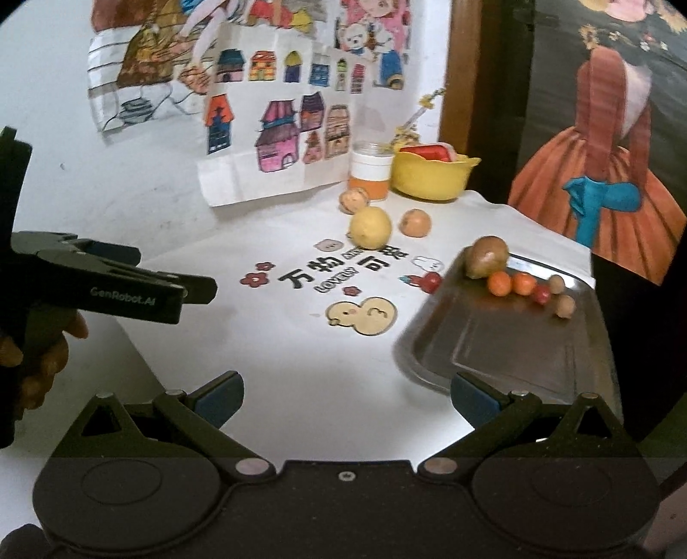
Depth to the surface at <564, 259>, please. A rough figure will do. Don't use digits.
forty-seven centimetres
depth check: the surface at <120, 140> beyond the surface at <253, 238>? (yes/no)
no
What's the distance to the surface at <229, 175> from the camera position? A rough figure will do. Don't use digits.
forty centimetres
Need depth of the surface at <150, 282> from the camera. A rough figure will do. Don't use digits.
thirteen centimetres
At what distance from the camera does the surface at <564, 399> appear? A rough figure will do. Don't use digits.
twenty-two centimetres
